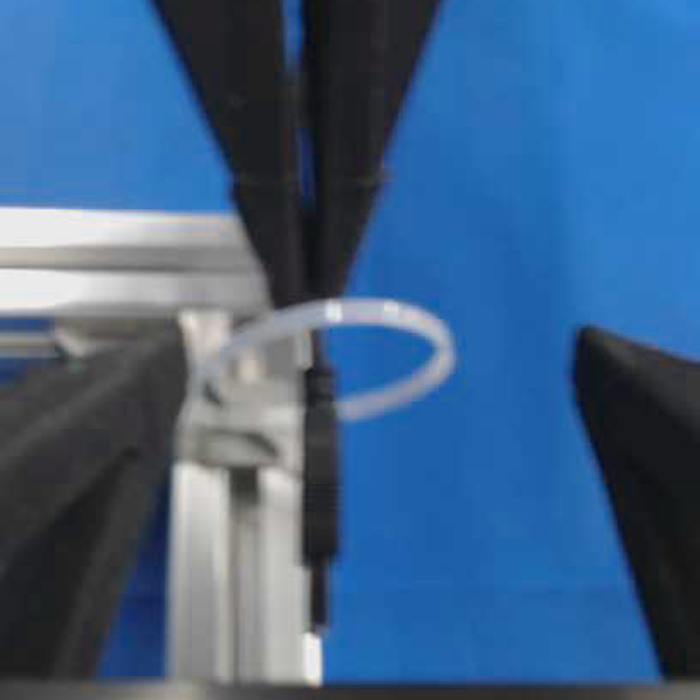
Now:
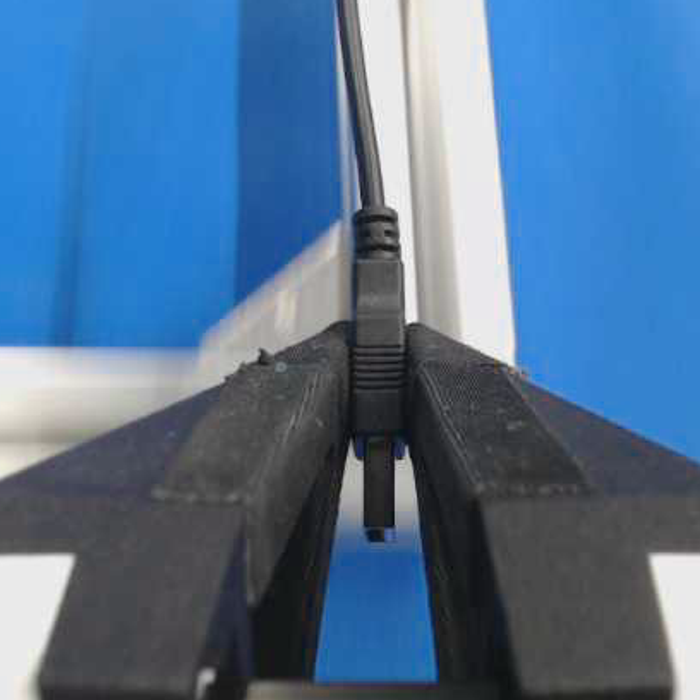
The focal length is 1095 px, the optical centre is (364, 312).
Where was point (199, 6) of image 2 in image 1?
out of view
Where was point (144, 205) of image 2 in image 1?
out of view
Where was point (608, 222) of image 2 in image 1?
out of view
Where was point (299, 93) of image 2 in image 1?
out of view
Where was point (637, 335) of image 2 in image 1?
out of view
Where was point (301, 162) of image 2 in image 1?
out of view
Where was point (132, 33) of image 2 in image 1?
out of view
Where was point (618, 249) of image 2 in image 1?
out of view
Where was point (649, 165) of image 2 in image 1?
out of view
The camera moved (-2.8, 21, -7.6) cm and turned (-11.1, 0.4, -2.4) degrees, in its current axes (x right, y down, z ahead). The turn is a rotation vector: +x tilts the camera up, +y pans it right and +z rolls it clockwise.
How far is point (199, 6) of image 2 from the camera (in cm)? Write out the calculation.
Match in image 1: out of view, so can't triangulate
Depth by eye ≈ 24.5 cm
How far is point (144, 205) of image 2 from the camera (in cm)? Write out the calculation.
Match in image 1: out of view, so can't triangulate
Depth by eye ≈ 22.0 cm
